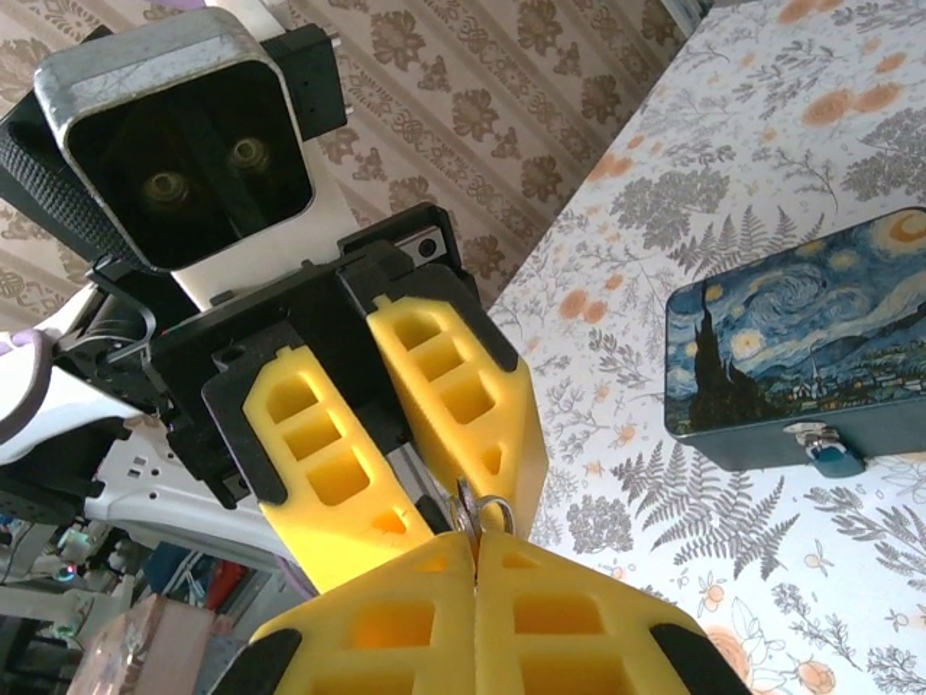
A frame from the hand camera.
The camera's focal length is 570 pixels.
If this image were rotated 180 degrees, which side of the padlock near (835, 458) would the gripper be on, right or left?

right

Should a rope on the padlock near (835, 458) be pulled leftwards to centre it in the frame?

yes

